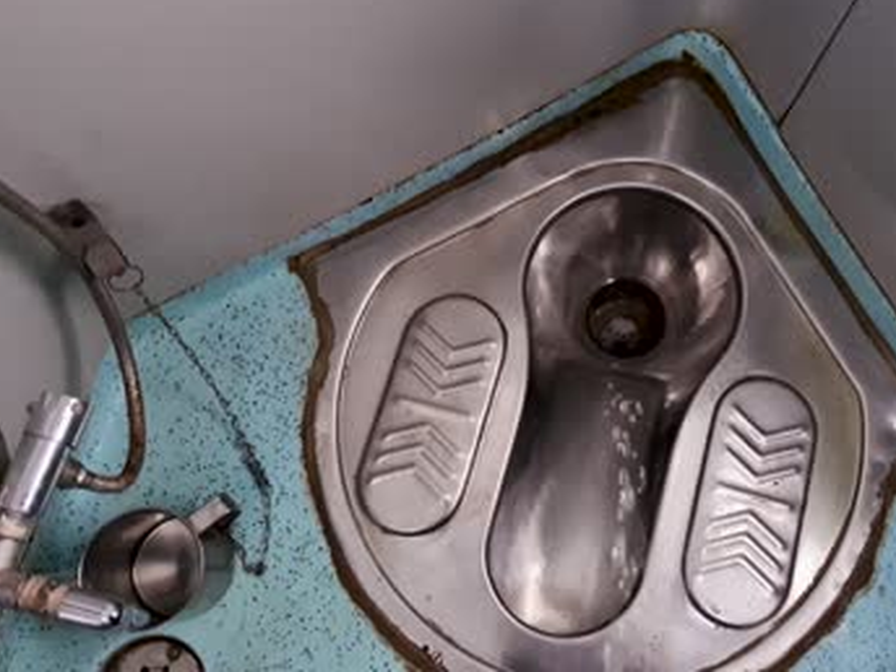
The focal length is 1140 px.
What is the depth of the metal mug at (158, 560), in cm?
90.3
